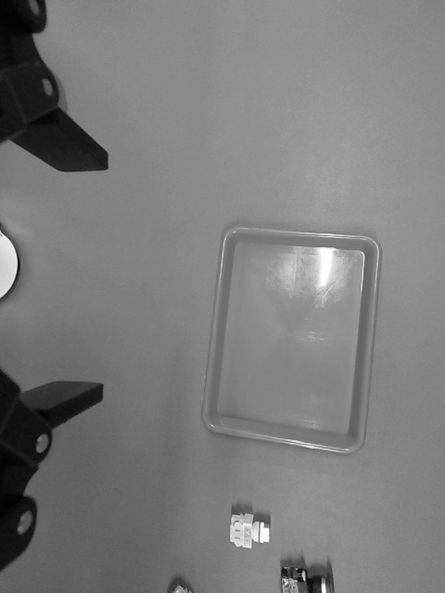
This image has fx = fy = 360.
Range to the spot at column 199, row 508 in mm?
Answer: 599
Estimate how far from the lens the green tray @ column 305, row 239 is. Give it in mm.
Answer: 584
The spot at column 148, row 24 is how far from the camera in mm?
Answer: 680
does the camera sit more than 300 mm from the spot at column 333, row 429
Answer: Yes.
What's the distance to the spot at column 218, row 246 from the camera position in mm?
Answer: 623
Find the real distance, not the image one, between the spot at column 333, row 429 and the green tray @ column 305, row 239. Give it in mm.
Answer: 306
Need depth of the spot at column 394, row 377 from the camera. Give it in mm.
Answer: 553
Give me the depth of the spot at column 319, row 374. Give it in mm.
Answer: 574
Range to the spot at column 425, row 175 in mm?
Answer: 564
